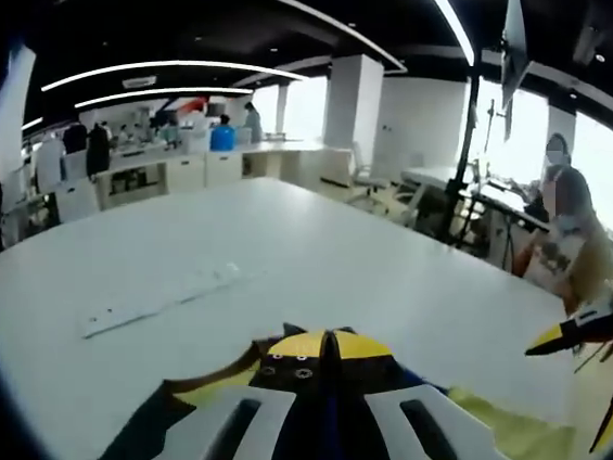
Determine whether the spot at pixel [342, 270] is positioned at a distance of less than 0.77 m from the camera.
yes
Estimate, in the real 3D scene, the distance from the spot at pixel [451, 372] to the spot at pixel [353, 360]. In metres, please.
The distance is about 0.220 m.
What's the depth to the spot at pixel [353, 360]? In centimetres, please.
Its depth is about 8.1 cm.
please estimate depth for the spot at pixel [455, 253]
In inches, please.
Around 18.5 in.
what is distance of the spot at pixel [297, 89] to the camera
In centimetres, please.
About 489.6 cm from the camera.
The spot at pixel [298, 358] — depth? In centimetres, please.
It's 8.5 cm away.
